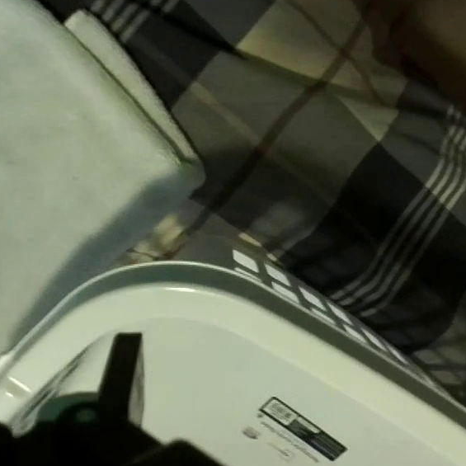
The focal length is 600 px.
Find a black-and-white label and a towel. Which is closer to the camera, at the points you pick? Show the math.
Black-and-white label: at (304, 430), depth ≈ 63.1 cm
Towel: at (3, 166), depth ≈ 52.0 cm
Compare the depths: 52.0 < 63.1
Closer: towel
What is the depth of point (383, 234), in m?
0.551
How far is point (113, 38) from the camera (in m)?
0.500
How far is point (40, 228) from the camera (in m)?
0.534
